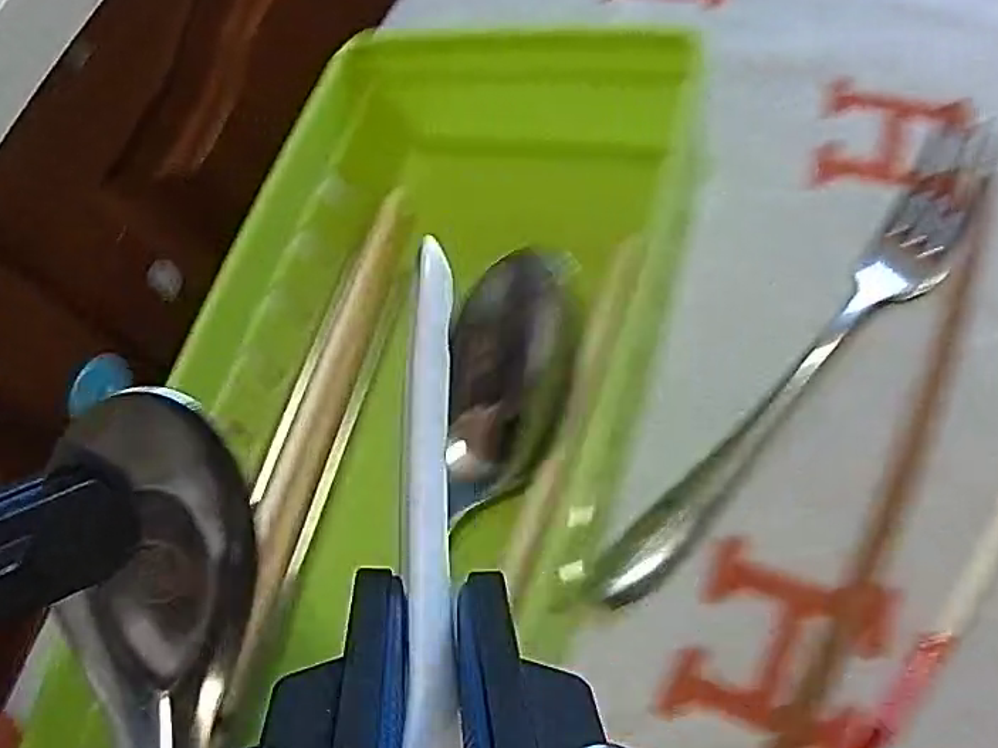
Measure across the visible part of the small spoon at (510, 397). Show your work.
True span ~ 6.1 cm
Endpoints: (506, 495), (518, 250)
Span in pixels = sqrt((518 - 506)**2 + (495 - 250)**2) = 245 px
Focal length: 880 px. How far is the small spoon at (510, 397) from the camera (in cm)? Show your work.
Distance = focal length * true span / span in pixels = 880 * 6.1 / 245 = 21.9 cm
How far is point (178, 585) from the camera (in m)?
0.161
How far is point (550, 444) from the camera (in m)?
0.215
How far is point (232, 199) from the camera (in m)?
0.464
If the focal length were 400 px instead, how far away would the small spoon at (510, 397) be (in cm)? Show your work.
Distance = focal length * true span / span in pixels = 400 * 6.1 / 245 = 10.0 cm
